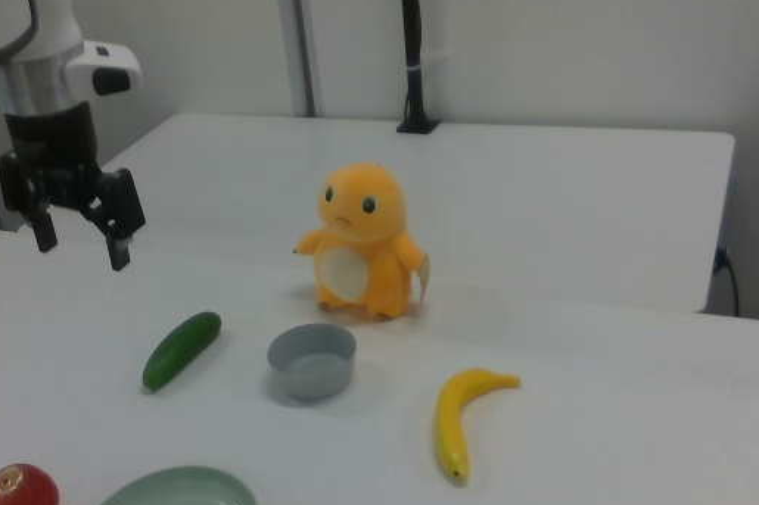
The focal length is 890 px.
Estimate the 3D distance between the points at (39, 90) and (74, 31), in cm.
6.0
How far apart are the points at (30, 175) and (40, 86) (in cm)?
12.4
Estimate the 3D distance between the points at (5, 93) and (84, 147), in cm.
8.4
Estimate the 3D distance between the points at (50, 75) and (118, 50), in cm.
7.9
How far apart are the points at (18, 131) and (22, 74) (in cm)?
6.1
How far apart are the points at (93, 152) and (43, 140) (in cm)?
5.2
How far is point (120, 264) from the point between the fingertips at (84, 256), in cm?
5.2
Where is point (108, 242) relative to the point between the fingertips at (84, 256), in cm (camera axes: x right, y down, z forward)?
3.3, -1.1, -4.6
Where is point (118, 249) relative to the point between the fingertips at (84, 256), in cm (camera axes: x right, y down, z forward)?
4.2, -0.5, -4.0
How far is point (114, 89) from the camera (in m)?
0.79
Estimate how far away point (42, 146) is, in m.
0.79
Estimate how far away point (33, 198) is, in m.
0.86
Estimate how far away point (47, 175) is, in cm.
84.3
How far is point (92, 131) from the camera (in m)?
0.82
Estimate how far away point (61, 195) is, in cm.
83.7
